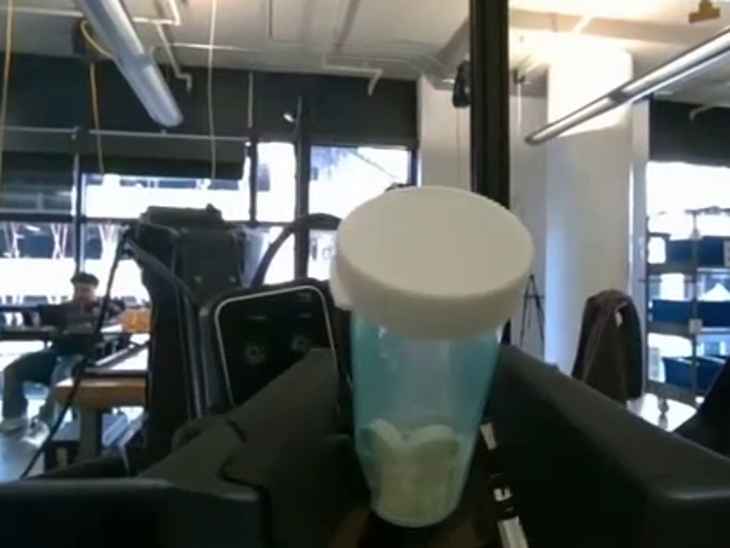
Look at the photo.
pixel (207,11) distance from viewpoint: 3.90m.
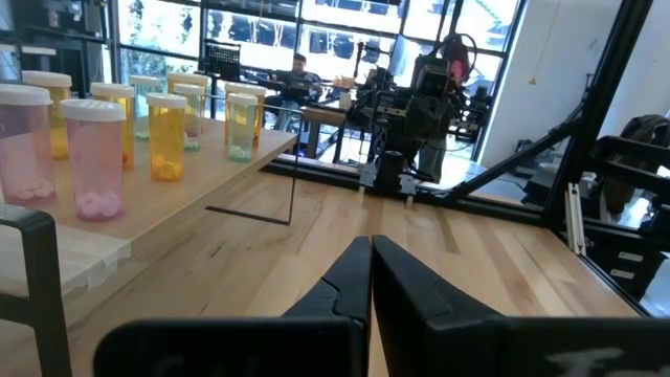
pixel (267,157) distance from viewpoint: 0.37m.
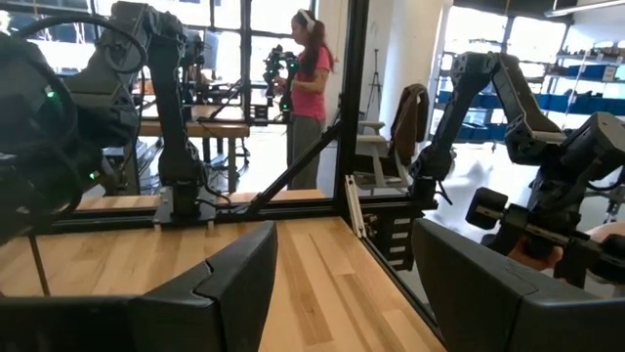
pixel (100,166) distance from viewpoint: 0.29m.
